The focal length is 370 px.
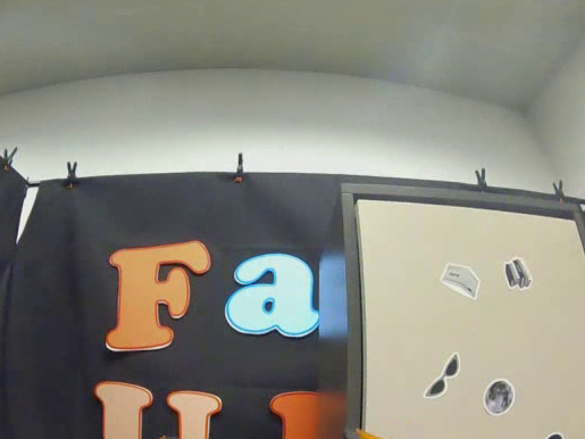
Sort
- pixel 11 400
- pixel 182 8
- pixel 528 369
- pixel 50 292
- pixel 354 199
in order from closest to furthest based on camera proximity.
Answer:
pixel 528 369 → pixel 354 199 → pixel 11 400 → pixel 50 292 → pixel 182 8

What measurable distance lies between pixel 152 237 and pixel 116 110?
1.303 metres

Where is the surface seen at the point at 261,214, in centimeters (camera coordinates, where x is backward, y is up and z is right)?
(-101.3, 1.7, -8.5)

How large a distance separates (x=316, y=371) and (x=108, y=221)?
75.1cm

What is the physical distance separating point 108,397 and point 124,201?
64.2 cm

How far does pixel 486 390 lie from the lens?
1.053ft

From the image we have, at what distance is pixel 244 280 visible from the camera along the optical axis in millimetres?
887

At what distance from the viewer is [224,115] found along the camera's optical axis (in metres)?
1.827

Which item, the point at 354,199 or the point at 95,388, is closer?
the point at 354,199

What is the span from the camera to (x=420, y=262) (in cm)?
41.3

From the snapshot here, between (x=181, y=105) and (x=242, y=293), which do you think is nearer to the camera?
(x=242, y=293)

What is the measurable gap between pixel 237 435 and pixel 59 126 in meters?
2.029

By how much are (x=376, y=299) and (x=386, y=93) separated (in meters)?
1.955

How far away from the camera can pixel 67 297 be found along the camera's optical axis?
2.774ft

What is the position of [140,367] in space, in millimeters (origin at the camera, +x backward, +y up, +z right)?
(-750, -399, -366)

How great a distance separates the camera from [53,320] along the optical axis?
78.9cm

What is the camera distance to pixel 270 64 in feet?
6.714

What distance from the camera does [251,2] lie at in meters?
1.613

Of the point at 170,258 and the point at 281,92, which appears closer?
the point at 170,258

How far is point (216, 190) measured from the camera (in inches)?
41.93

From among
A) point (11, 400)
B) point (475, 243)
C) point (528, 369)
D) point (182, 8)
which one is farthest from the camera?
point (182, 8)

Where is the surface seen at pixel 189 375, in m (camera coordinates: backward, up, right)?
(-0.743, -0.407, -0.237)

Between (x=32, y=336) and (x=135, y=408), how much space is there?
37.1 cm
